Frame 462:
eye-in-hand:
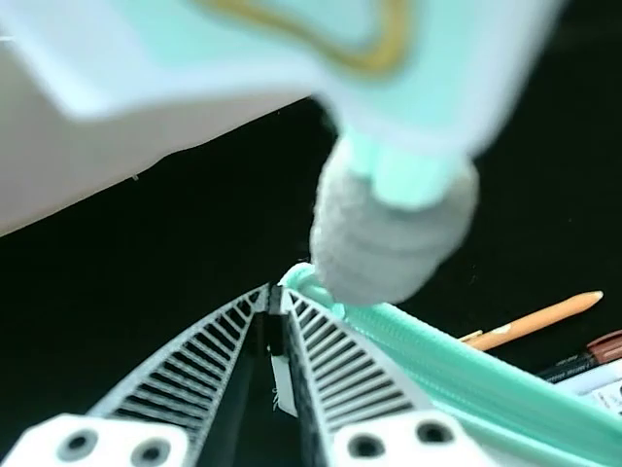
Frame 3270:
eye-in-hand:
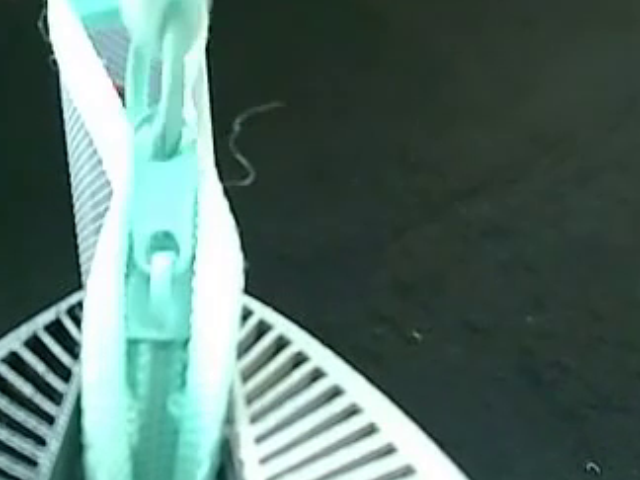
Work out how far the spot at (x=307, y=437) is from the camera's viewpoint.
103 mm or so.
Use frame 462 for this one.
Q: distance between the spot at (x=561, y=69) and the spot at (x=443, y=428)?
About 454 mm, straight-line.
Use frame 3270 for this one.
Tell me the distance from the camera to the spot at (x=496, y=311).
Approximately 407 mm.
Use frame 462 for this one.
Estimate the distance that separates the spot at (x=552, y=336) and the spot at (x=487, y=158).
Estimated: 165 mm.
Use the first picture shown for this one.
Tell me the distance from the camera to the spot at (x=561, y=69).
Roughly 426 mm.
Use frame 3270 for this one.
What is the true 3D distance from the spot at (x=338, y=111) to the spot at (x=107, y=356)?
Estimated: 393 mm.
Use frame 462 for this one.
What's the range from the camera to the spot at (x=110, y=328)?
419 mm.
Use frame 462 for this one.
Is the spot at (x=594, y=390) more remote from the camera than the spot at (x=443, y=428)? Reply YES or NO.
YES
